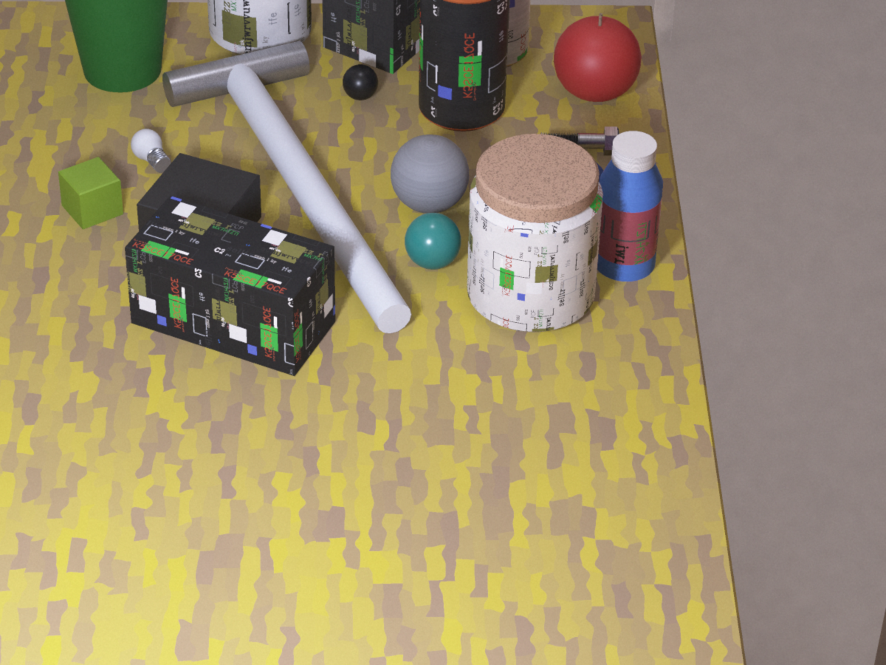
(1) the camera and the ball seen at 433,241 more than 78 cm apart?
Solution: yes
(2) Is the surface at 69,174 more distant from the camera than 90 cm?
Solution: yes
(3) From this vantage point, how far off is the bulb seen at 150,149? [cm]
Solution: 179 cm
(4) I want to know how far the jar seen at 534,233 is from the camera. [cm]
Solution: 160 cm
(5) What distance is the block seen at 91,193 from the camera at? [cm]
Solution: 173 cm
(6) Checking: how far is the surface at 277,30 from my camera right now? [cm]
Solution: 189 cm
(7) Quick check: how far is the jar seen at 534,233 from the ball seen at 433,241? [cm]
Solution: 11 cm
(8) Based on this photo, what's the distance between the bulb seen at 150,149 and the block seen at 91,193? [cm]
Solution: 8 cm
